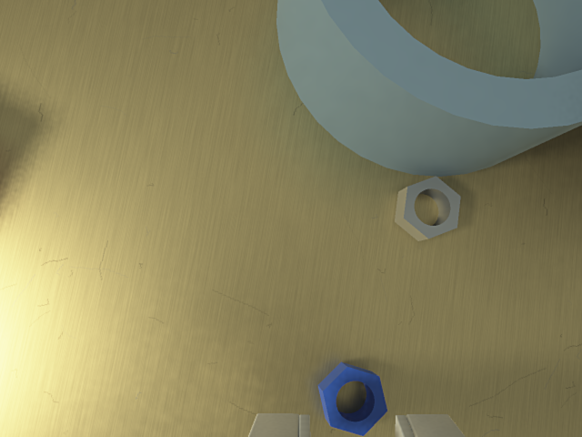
From the camera, how far is the nut at (x=366, y=411)?
13.6 cm

I need to know: is the spot at (x=355, y=102) over 30 cm from the camera? Yes or no?
No

Can you measure the spot at (x=571, y=153) to the spot at (x=536, y=348)?
6.3 cm

What's the depth of the spot at (x=461, y=227) in this frame?
15.1 cm

Distance between the nut at (x=366, y=411) and the spot at (x=276, y=95) please
9.5 cm

Which of these two is further from the camera: the spot at (x=536, y=348), the spot at (x=388, y=84)?
The spot at (x=536, y=348)

Guess how far the spot at (x=571, y=153) is from the lens.
15.8 cm

